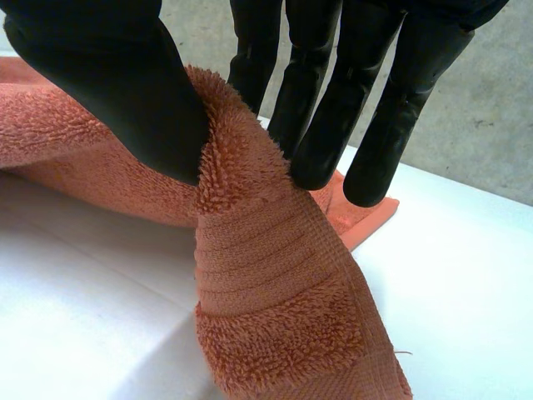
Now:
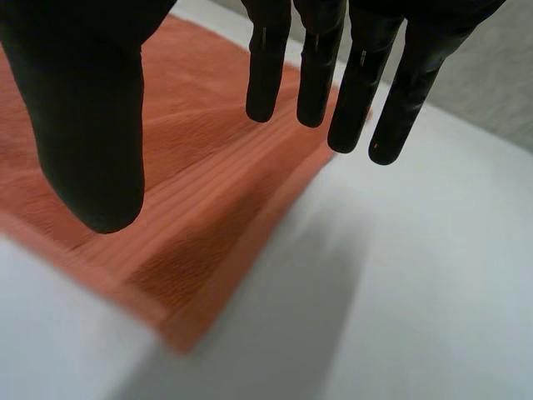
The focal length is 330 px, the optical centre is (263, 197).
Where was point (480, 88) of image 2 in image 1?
[511, 163]
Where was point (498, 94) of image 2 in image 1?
[531, 167]
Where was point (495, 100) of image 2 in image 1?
[529, 173]
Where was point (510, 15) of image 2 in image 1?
[526, 94]
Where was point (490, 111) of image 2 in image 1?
[527, 184]
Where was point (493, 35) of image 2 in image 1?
[513, 112]
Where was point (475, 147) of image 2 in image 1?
[526, 225]
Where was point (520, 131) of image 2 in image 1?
out of view
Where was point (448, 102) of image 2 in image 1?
[478, 178]
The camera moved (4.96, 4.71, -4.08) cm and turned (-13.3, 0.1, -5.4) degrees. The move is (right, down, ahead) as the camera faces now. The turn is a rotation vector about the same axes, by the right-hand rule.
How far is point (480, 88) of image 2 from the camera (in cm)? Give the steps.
In image 1: (511, 163)
Lens distortion: small
Without the rotation = (511, 163) rotated by (13.3, -0.1, 5.4) degrees = (527, 108)
Disparity in x = 527 - 480 = 47 px
Pixels from centre = 527 - 263 = 264 px
Depth = (focal length * move right - pixels from centre * move ahead) / disparity = (330 * 4.96 - 264 * (-4.08)) / 47 = (1636.8 - (-1077.12)) / 47 = 2713.92 / 47 = 57.7 cm
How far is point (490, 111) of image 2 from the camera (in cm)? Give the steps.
In image 1: (527, 184)
Lens distortion: small
Without the rotation = (527, 184) rotated by (13.3, -0.1, 5.4) degrees = (537, 131)
Disparity in x = 537 - 490 = 47 px
Pixels from centre = 537 - 263 = 274 px
Depth = (focal length * move right - pixels from centre * move ahead) / disparity = (330 * 4.96 - 274 * (-4.08)) / 47 = (1636.8 - (-1117.92)) / 47 = 2754.72 / 47 = 58.6 cm
